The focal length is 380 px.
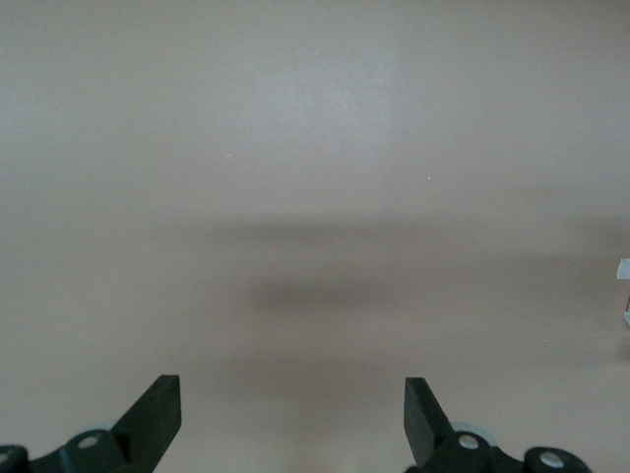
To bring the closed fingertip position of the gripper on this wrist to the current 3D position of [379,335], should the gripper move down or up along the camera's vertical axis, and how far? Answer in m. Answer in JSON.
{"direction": "down", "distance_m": 0.081}

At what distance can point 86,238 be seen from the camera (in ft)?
1.807

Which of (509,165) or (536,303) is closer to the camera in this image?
(509,165)

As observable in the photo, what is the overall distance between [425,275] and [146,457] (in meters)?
0.483

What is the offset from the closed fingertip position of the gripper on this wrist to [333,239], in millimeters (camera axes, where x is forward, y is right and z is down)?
(383, 32, -63)

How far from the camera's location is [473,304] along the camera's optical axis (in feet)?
1.852

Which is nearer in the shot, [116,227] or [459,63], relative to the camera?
[459,63]

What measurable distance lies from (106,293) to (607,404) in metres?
0.795

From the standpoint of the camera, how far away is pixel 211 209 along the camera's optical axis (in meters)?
0.540

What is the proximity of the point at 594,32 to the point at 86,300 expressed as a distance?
0.793m

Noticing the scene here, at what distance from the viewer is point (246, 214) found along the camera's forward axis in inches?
21.28

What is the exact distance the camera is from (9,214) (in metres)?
0.544

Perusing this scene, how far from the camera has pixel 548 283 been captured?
1.826 feet

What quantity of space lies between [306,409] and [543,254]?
0.429 metres

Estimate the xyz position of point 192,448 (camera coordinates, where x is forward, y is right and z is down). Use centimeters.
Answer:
(62.3, -20.7, 34.2)

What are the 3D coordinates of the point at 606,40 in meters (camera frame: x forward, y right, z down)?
(0.487, 0.371, -0.256)

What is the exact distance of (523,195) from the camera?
0.530 m

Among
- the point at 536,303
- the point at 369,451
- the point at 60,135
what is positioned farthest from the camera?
the point at 369,451

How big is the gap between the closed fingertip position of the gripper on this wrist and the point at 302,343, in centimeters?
42.8

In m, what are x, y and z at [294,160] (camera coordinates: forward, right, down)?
(0.524, -0.032, -0.110)

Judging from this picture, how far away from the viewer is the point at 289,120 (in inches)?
20.20

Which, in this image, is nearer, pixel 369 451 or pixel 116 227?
pixel 116 227

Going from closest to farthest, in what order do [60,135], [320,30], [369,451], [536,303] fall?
1. [320,30]
2. [60,135]
3. [536,303]
4. [369,451]

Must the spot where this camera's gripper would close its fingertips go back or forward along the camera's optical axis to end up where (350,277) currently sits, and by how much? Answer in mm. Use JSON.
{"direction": "forward", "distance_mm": 394}

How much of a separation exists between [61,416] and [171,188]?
1.387 feet

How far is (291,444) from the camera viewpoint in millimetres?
619

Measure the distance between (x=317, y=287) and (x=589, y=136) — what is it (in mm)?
427
